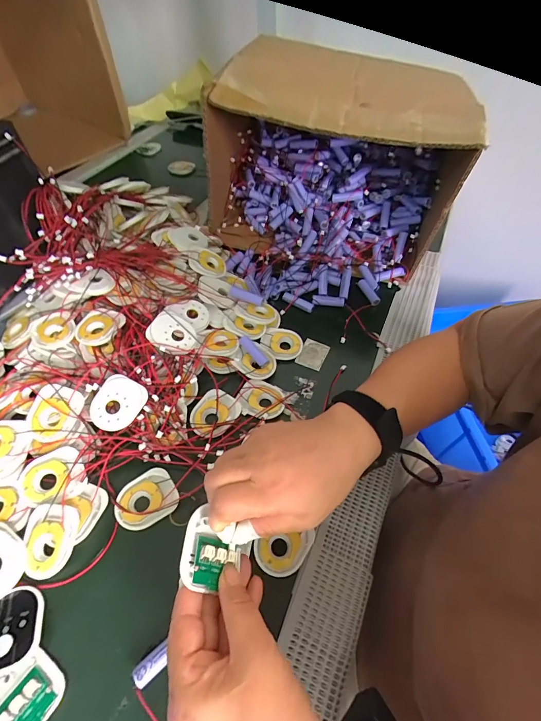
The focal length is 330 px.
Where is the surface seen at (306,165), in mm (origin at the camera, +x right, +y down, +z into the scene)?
(62, -337, 577)

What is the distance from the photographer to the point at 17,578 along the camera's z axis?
28.7 centimetres

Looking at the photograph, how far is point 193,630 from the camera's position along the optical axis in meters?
0.200

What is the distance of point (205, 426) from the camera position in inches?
14.68

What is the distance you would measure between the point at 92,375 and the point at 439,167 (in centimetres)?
59.4

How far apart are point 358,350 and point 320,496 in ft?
1.084

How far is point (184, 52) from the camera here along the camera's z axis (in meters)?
0.943

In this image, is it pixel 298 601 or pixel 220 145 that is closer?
pixel 298 601

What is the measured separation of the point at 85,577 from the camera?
297mm

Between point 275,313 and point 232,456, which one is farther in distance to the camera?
point 275,313

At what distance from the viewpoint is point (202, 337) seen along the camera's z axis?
0.430 meters

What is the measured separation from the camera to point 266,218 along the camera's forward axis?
581mm

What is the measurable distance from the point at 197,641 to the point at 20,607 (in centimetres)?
18.3

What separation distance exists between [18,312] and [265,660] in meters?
0.487

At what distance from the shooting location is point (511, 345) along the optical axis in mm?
276

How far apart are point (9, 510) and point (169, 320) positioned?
0.246 m

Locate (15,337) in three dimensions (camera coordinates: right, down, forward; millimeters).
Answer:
(-318, -29, 416)

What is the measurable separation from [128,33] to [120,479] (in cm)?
127.7

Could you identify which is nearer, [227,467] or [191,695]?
[191,695]

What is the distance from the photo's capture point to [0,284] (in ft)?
1.475

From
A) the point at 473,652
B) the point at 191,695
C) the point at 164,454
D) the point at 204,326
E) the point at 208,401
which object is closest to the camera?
the point at 191,695

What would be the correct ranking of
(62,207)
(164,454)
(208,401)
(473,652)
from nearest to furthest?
1. (473,652)
2. (164,454)
3. (208,401)
4. (62,207)

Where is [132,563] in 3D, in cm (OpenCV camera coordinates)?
(-12.8, 18.8, 30.9)
